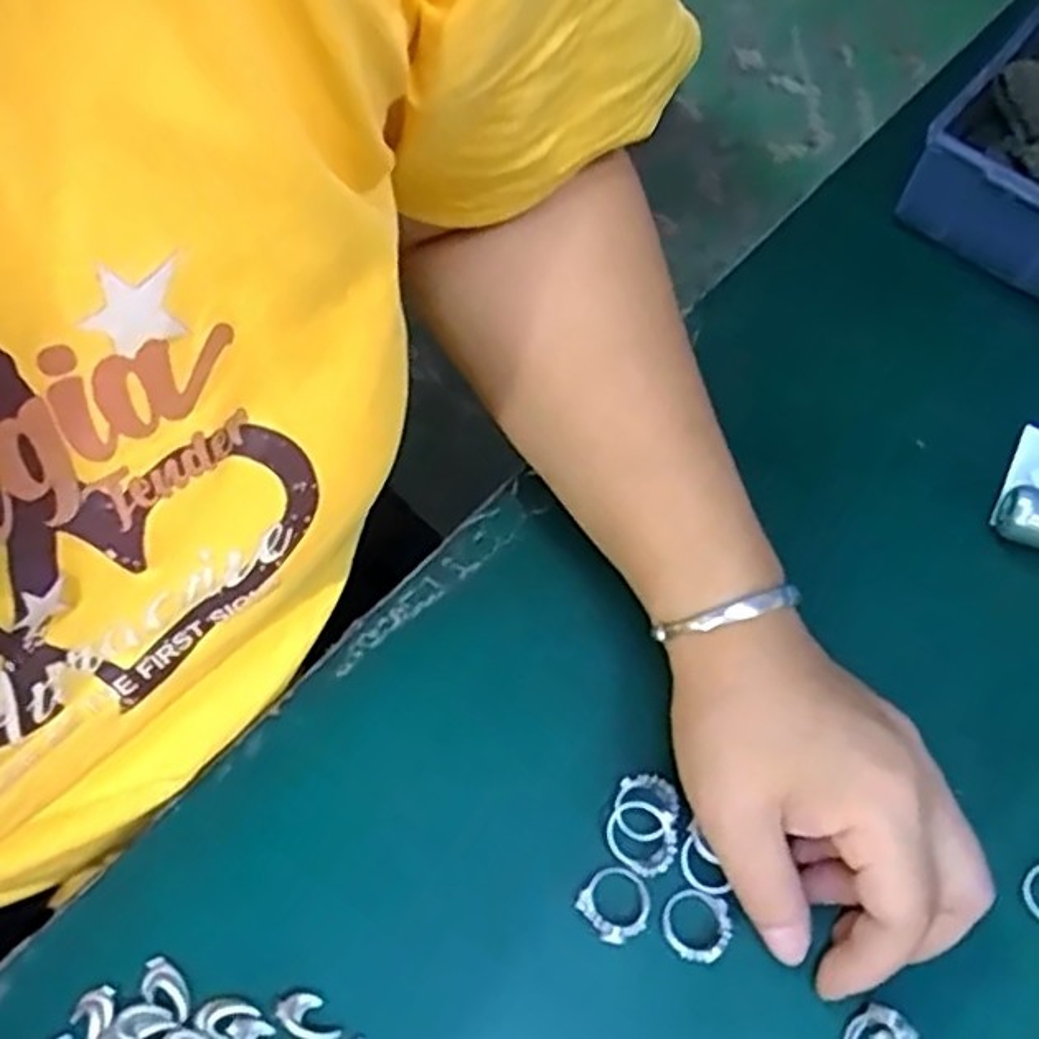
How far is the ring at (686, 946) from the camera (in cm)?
31.2
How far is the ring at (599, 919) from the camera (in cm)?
31.5
